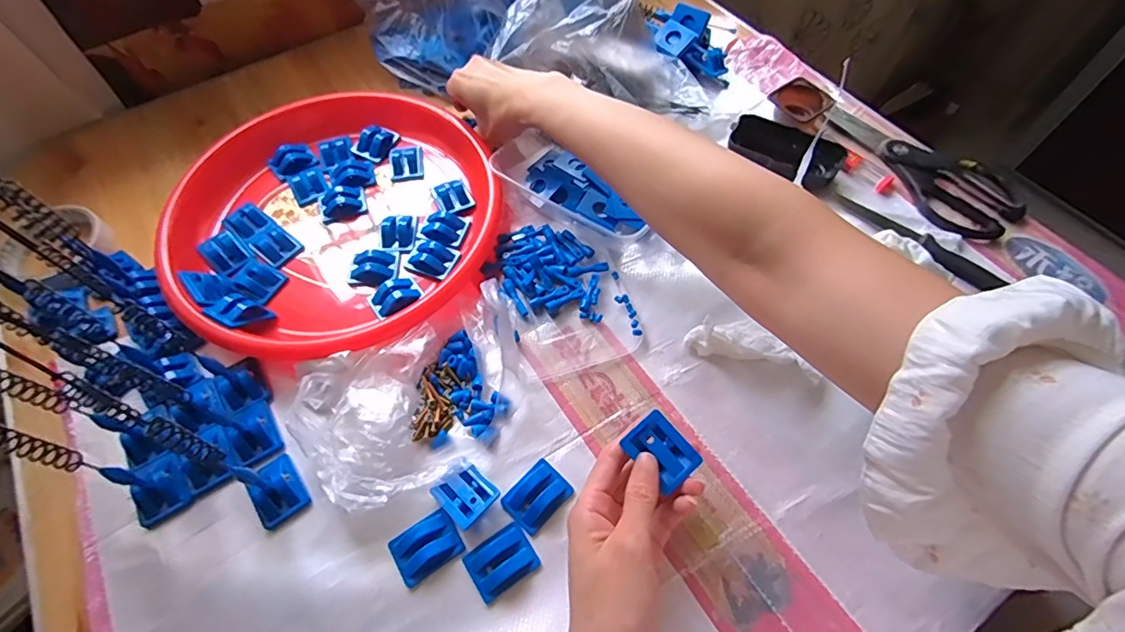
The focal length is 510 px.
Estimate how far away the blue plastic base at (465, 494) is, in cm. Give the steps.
Edge pixels: (446, 512), (483, 475)
Physical size ≈ 3.7 cm
Size in pixels = √((483 − 446)² + (512 − 475)²) = 52 px
Distance = focal length × physical size ÷ size in pixels = 510 × 3.7 ÷ 52 = 36.3 cm
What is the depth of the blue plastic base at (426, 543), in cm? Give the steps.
Edge pixels: (397, 567), (456, 528)
Physical size ≈ 4.9 cm
Size in pixels = √((456 − 397)² + (567 − 528)²) = 71 px
Distance = focal length × physical size ÷ size in pixels = 510 × 4.9 ÷ 71 = 35.2 cm
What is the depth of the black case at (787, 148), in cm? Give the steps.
Edge pixels: (736, 123), (837, 174)
Physical size ≈ 11.3 cm
Size in pixels = √((837 − 736)² + (174 − 123)²) = 113 px
Distance = focal length × physical size ÷ size in pixels = 510 × 11.3 ÷ 113 = 51.0 cm
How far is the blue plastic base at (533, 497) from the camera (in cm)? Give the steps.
Edge pixels: (559, 473), (514, 520)
Physical size ≈ 4.7 cm
Size in pixels = √((559 − 514)² + (520 − 473)²) = 65 px
Distance = focal length × physical size ÷ size in pixels = 510 × 4.7 ÷ 65 = 36.9 cm
